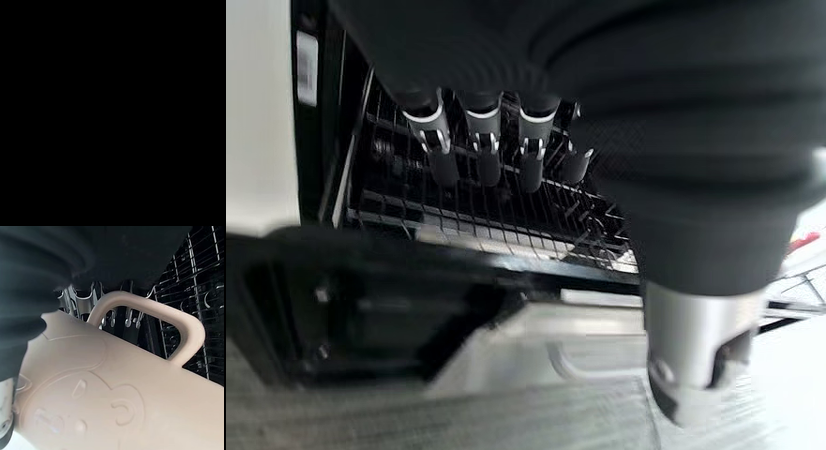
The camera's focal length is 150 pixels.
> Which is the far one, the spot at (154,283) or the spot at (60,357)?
Probably the spot at (154,283).
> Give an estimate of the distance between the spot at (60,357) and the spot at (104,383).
roughly 0.9 inches
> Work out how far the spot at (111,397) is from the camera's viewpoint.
Roughly 2.4 inches.
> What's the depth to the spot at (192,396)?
Its depth is about 2.5 inches.
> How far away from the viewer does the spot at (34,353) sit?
It's 2.6 inches away.
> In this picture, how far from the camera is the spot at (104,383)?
That's 2.5 inches.
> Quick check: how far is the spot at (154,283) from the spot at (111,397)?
Around 3.0 inches.
